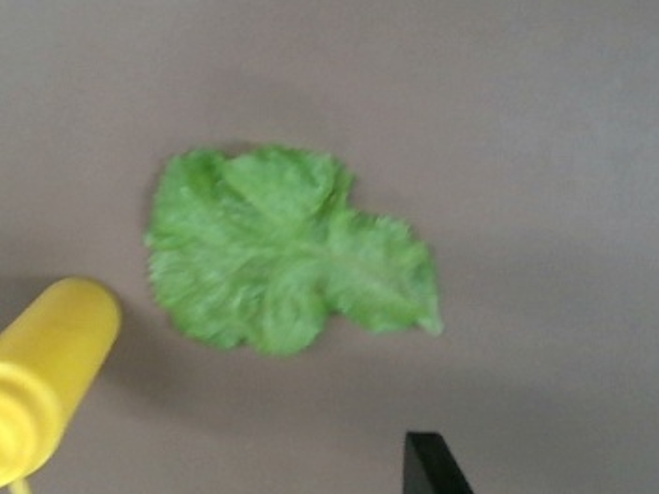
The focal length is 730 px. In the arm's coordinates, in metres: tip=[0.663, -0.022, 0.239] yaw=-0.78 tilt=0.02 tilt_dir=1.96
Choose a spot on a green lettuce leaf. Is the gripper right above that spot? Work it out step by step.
Green lettuce leaf: pixel (263, 250)
Going straight down, the gripper lands at: (229, 250)
Offset right in the image ≈ 0.018 m
Offset up in the image ≈ 0.000 m
Image right, in the arm's axes = (cos(yaw), sin(yaw)) = (cos(-0.78), sin(-0.78)) = (0.711, -0.703)
Image up, in the arm's axes = (-sin(yaw), cos(yaw)) = (0.703, 0.711)
Move = offset right × image right + offset up × image up = 0.018 × (0.711, -0.703) + 0.000 × (0.703, 0.711) = (0.013, -0.013) m
Target = tip + move = (0.663, -0.022) + (0.013, -0.013) = (0.676, -0.035) m
Distance to move = √(0.013² + (-0.013)²) = 0.018 m
Lined up (within 0.02 m)? 0.018 < 0.02, so yes
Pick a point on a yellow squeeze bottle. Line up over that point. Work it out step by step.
Yellow squeeze bottle: pixel (21, 387)
Going straight down, the gripper lands at: (229, 250)
Offset right in the image ≈ -0.074 m
Offset up in the image ≈ -0.027 m
Image right, in the arm's axes = (cos(yaw), sin(yaw)) = (cos(-0.78), sin(-0.78)) = (0.711, -0.703)
Image up, in the arm's axes = (-sin(yaw), cos(yaw)) = (0.703, 0.711)
Move = offset right × image right + offset up × image up = -0.074 × (0.711, -0.703) + (-0.027) × (0.703, 0.711) = (-0.072, 0.033) m
Target = tip + move = (0.663, -0.022) + (-0.072, 0.033) = (0.591, 0.011) m
Distance to move = √((-0.072)² + 0.033²) = 0.079 m
Lined up to begin with (within 0.02 m)? 0.079 ≥ 0.02, so no
